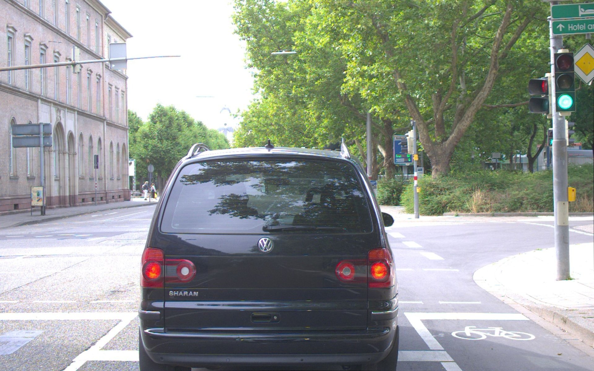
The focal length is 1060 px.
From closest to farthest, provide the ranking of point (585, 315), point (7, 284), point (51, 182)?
1. point (585, 315)
2. point (7, 284)
3. point (51, 182)

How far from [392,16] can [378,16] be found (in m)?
0.59

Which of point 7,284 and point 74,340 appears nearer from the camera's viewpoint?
point 74,340

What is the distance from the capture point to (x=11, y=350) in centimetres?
922

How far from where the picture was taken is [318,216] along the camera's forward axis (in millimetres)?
6539

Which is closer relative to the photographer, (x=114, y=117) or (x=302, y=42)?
(x=302, y=42)

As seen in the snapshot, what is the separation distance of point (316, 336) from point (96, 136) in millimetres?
63017

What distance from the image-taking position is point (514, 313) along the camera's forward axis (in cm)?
1196

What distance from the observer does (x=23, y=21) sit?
50388 millimetres

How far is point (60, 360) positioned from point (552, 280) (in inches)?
325

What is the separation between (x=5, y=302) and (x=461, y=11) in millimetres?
26257

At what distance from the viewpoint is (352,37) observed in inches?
1750

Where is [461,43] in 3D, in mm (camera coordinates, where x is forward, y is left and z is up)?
(41334, -6476, 5366)

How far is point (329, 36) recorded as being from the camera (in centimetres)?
5452

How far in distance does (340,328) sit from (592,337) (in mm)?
4268

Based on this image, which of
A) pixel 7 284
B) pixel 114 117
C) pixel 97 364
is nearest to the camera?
pixel 97 364

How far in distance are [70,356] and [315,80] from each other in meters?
53.7

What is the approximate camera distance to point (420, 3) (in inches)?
1628

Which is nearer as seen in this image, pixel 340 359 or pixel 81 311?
pixel 340 359

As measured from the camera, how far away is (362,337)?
21.1 feet

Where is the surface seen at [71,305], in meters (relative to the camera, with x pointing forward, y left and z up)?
(12.48, 2.63, -1.45)

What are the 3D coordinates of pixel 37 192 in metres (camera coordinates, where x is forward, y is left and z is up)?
(52.44, 12.73, -0.55)

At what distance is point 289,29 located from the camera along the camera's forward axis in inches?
2317
